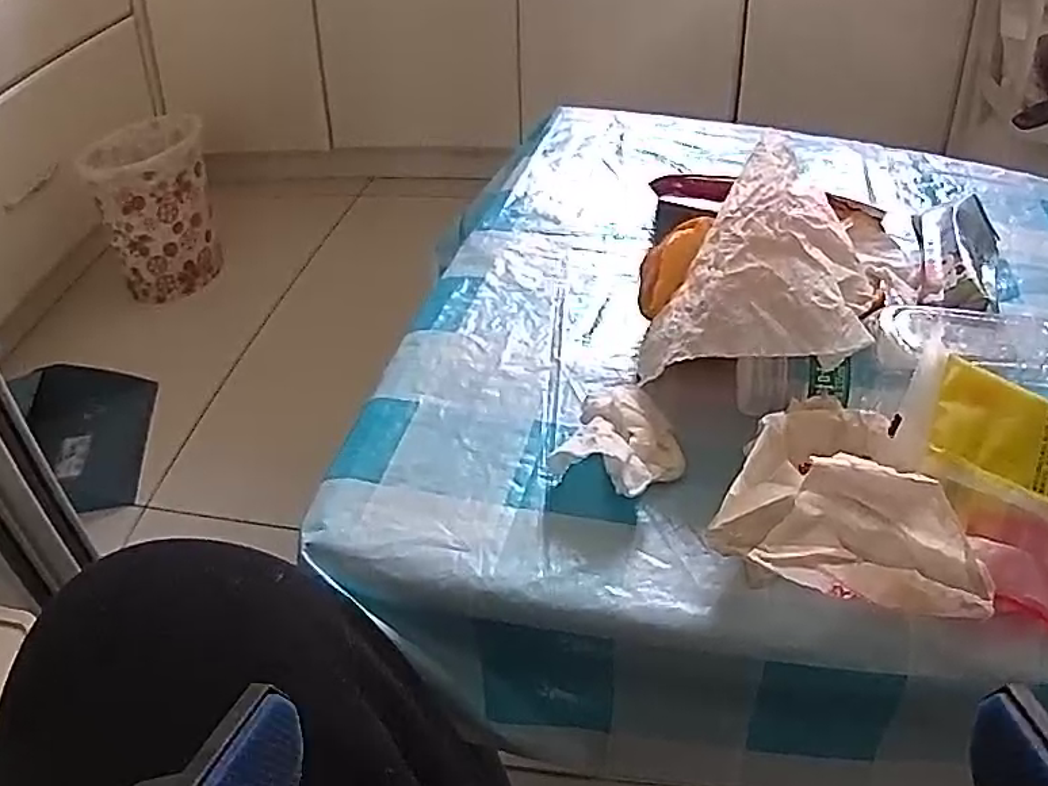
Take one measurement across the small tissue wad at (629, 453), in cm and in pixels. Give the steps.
Actual span ≈ 4.6 cm
Edges: (581, 422), (672, 482)
Apparent span = √((672 - 581)² + (482 - 422)²) = 109 px
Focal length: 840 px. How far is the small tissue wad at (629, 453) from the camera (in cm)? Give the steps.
Depth = focal length × actual span / apparent span = 840 × 4.6 / 109 = 35.4 cm
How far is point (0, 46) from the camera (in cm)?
88.5
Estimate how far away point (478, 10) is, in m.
1.222
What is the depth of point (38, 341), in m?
1.110
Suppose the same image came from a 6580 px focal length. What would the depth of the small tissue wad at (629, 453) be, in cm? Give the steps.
Depth = focal length × actual span / apparent span = 6580 × 4.6 / 109 = 277.7 cm
